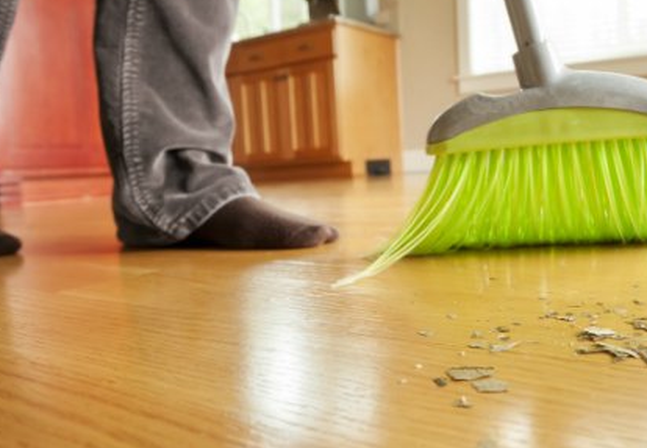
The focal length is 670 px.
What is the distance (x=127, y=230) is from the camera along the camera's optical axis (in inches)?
30.5

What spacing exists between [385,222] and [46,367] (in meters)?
0.65

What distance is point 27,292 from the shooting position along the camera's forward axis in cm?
52

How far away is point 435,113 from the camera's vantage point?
11.0 ft

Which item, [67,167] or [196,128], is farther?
[67,167]

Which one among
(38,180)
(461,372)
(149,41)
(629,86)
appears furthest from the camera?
(38,180)

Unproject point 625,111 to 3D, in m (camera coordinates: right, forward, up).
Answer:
(0.25, 0.53, 0.09)

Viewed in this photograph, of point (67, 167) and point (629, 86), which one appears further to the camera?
point (67, 167)

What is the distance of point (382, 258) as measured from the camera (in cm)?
51

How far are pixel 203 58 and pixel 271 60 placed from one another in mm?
2684

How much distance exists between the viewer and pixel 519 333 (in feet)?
1.01

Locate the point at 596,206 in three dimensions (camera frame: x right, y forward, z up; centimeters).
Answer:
(24, 57, 1)

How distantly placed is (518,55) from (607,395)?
0.42m

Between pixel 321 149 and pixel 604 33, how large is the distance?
54.6 inches

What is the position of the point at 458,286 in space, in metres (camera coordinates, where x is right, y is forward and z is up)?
(0.09, 0.43, -0.04)

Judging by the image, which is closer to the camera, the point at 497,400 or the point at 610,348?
the point at 497,400

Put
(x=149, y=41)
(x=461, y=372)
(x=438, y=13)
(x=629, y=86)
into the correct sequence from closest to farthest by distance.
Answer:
(x=461, y=372) → (x=629, y=86) → (x=149, y=41) → (x=438, y=13)

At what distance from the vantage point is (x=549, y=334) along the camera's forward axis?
300mm

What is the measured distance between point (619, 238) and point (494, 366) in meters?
0.37

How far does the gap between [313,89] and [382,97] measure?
374 millimetres

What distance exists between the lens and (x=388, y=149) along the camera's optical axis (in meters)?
3.38

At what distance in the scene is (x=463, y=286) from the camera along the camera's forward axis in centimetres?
43

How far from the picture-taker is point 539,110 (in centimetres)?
55
